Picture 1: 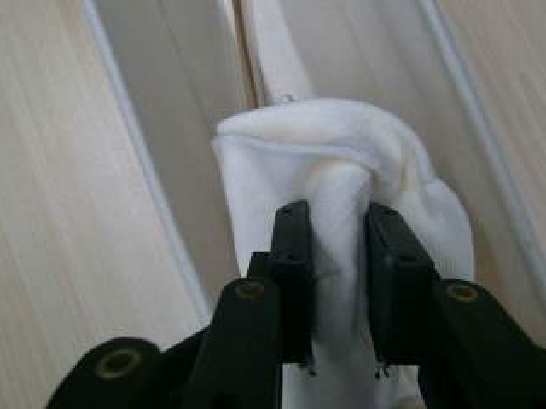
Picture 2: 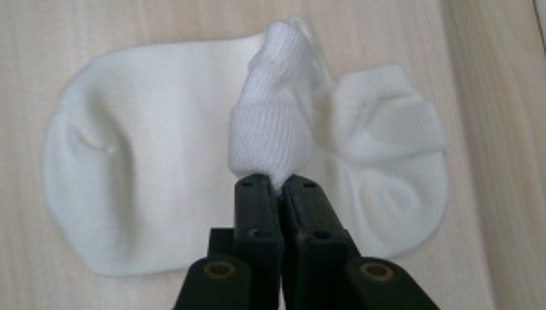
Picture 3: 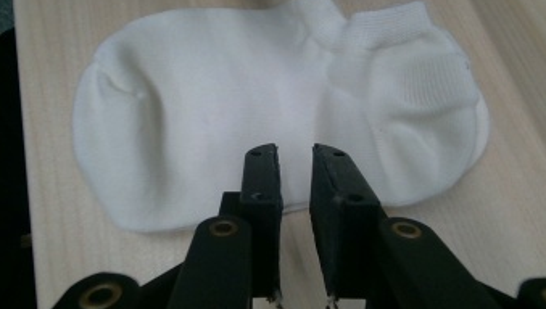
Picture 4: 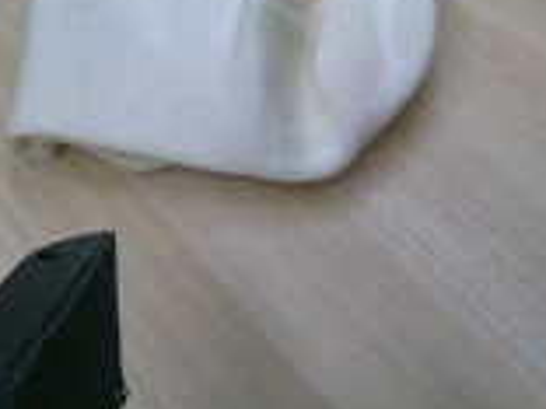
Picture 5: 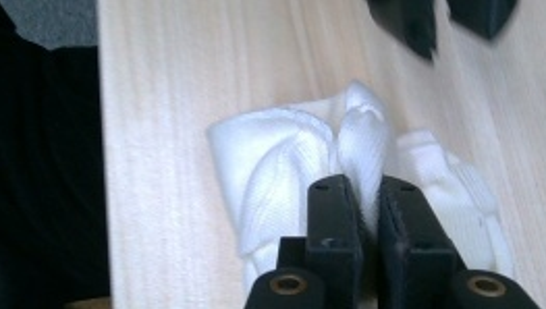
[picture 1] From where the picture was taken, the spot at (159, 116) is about fourteen centimetres away.
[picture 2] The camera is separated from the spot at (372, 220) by sixteen centimetres.
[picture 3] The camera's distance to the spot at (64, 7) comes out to sixteen centimetres.
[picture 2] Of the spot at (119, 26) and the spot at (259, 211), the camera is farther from the spot at (119, 26).
